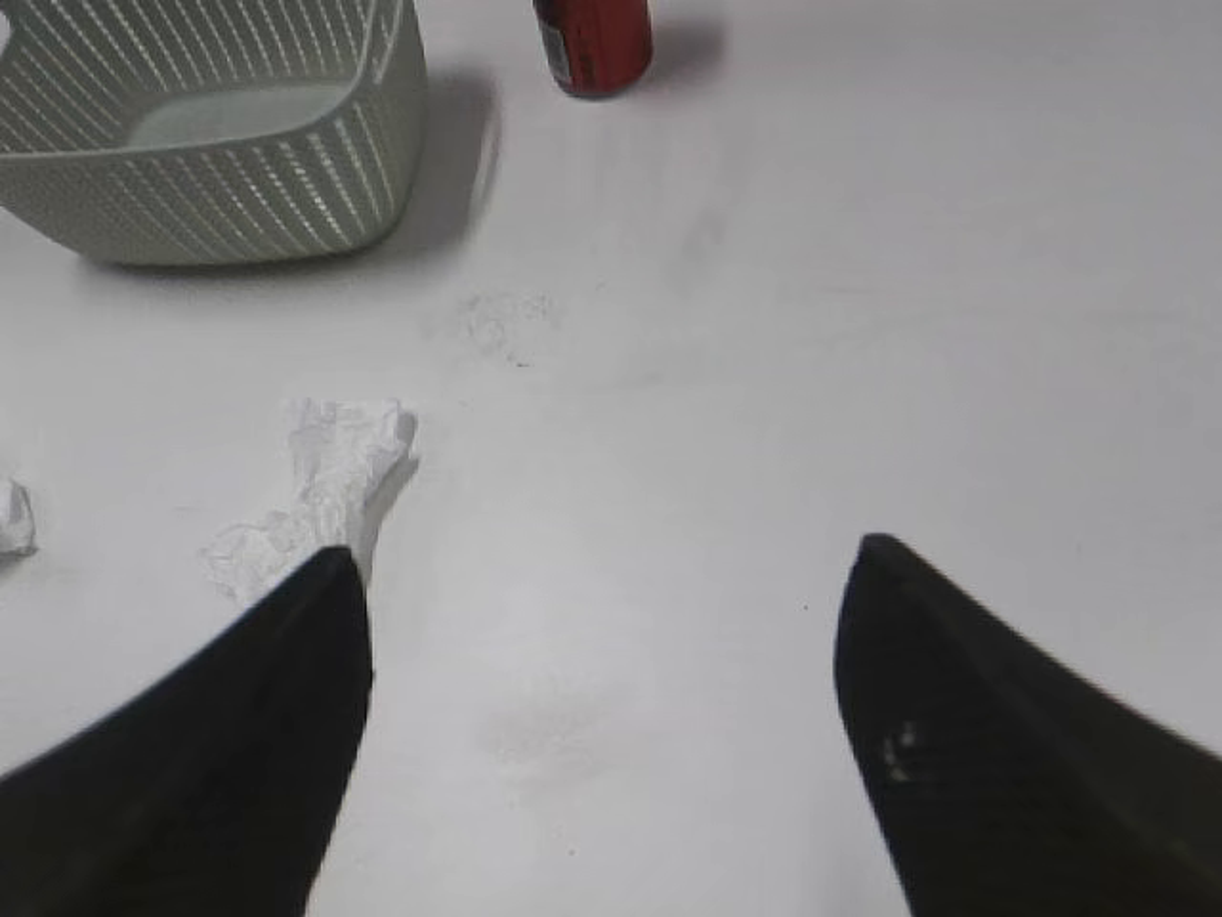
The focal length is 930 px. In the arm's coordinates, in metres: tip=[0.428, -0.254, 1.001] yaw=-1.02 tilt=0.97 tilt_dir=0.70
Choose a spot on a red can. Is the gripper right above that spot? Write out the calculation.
Red can: at (596, 39)
Going straight down, the gripper lands at: (738, 825)
Offset right in the picture ≈ -0.036 m
Offset up in the picture ≈ 0.346 m
Picture right, in the arm's axes = (cos(yaw), sin(yaw)) = (cos(-1.02), sin(-1.02)) = (0.523, -0.852)
Picture up, in the arm's axes = (-sin(yaw), cos(yaw)) = (0.852, 0.523)
Move = offset right × picture right + offset up × picture up = -0.036 × (0.523, -0.852) + 0.346 × (0.852, 0.523) = (0.276, 0.212) m
Target = tip + move = (0.428, -0.254) + (0.276, 0.212) = (0.704, -0.042) m
Distance to move = √(0.276² + 0.212²) = 0.348 m
Lined up (within 0.02 m)? 0.348 ≥ 0.02, so no
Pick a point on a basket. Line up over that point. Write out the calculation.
Basket: at (298, 148)
Going straight down, the gripper lands at: (738, 825)
Offset right in the picture ≈ -0.147 m
Offset up in the picture ≈ 0.245 m
Picture right, in the arm's axes = (cos(yaw), sin(yaw)) = (cos(-1.02), sin(-1.02)) = (0.523, -0.852)
Picture up, in the arm's axes = (-sin(yaw), cos(yaw)) = (0.852, 0.523)
Move = offset right × picture right + offset up × picture up = -0.147 × (0.523, -0.852) + 0.245 × (0.852, 0.523) = (0.132, 0.253) m
Target = tip + move = (0.428, -0.254) + (0.132, 0.253) = (0.560, -0.001) m
Distance to move = √(0.132² + 0.253²) = 0.285 m
Already lined up (within 0.02 m)? 0.285 ≥ 0.02, so no
